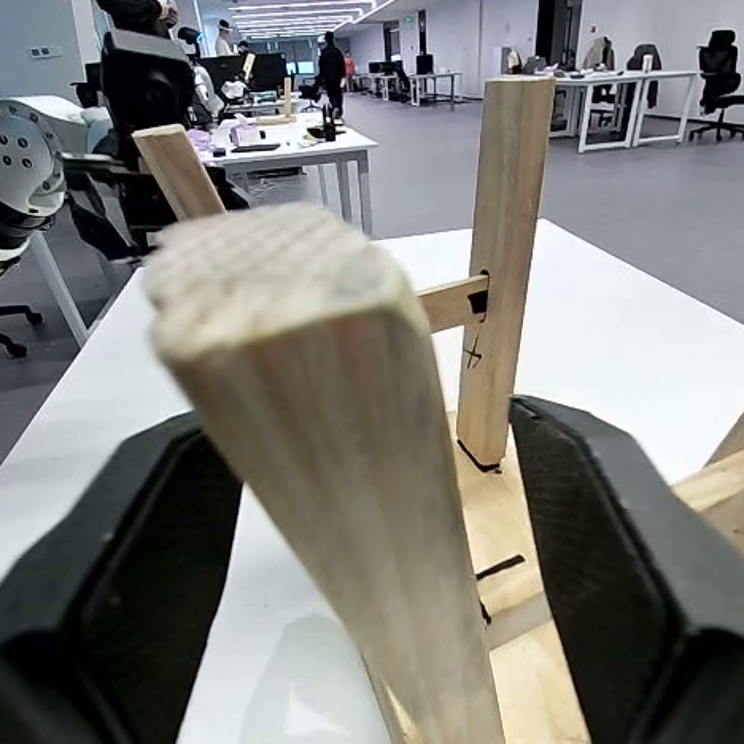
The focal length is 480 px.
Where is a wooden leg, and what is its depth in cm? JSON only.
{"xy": [517, 100], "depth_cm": 18.3}
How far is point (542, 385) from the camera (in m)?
0.43
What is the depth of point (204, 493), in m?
0.08
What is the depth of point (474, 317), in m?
0.24
